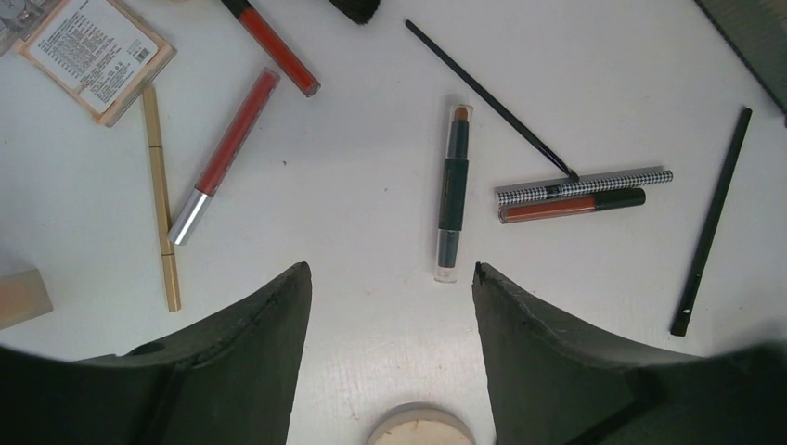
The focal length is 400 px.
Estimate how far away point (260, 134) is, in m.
0.273
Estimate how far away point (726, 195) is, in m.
0.292
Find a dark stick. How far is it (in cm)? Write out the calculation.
Position in the image: (681, 319)
Opposite edges: (676, 336), (745, 108)
Apparent size = √((745 - 676)² + (336 - 108)²) = 238 px
Real size ≈ 17.5 cm
Distance from the camera = focal length × real size / apparent size = 400 × 17.5 / 238 = 29.4 cm
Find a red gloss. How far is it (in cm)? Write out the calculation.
Position in the image: (227, 148)
Opposite edges: (203, 192), (272, 71)
Apparent size = √((272 - 203)² + (192 - 71)²) = 139 px
Real size ≈ 9.1 cm
Distance from the camera = focal length × real size / apparent size = 400 × 9.1 / 139 = 26.2 cm
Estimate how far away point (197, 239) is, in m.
0.277
